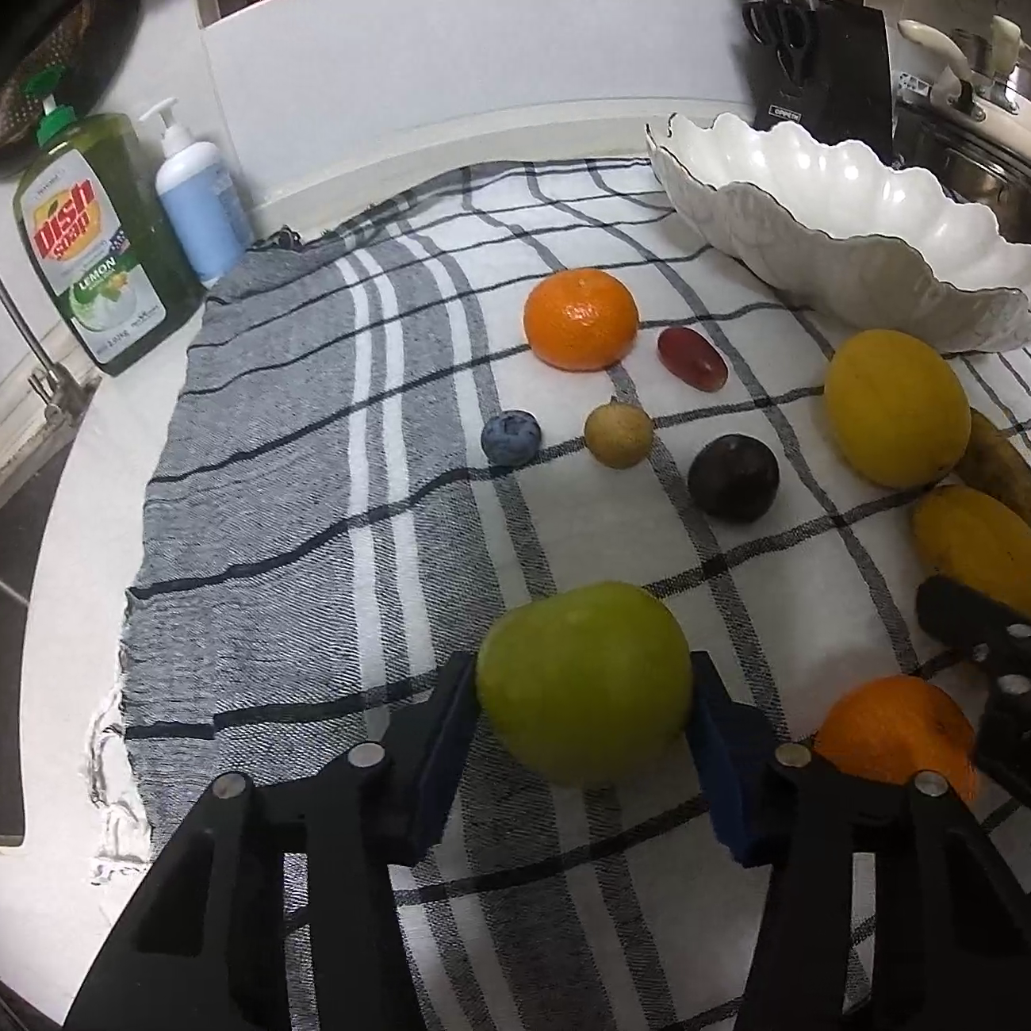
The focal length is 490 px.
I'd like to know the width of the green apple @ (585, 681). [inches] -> 1.7
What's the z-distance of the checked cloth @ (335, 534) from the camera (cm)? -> 15.7
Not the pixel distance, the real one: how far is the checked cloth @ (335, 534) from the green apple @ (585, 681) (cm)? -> 11.5
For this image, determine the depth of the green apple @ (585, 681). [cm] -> 8.8
